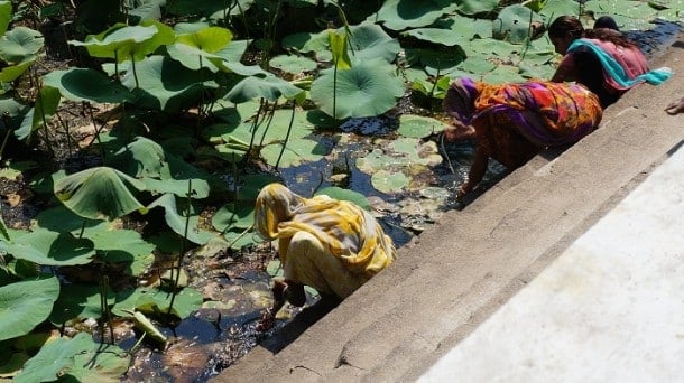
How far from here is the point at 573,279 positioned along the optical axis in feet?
9.91

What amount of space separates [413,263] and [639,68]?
2.31 metres

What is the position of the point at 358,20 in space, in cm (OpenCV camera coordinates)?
(13, -133, 752)

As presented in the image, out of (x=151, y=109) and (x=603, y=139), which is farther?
(x=151, y=109)

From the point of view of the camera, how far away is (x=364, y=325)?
3.62 m

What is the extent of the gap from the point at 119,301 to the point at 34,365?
883 mm

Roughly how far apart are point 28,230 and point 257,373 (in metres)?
2.18

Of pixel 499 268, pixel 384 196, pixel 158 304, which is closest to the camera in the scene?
pixel 499 268

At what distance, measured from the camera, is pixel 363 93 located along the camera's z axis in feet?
19.9

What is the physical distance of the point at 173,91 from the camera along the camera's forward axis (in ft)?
18.9

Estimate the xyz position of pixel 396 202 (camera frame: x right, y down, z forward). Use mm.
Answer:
(307, 60, 5480)

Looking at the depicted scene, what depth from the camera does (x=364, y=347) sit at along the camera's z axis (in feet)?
10.7

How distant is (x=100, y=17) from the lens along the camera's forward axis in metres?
6.96

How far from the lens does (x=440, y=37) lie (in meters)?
6.89

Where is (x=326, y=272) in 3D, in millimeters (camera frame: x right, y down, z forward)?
(-63, 339, 4047)

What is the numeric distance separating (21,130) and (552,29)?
3.07 meters

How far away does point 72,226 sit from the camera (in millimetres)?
4793

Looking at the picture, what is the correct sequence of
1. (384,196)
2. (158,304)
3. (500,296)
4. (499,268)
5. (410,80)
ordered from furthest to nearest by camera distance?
1. (410,80)
2. (384,196)
3. (158,304)
4. (499,268)
5. (500,296)

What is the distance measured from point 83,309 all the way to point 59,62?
3.10m

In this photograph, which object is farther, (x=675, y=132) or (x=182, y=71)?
(x=182, y=71)

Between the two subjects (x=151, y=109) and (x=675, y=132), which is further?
(x=151, y=109)

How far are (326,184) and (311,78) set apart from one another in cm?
110

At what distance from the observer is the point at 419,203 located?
5469 mm
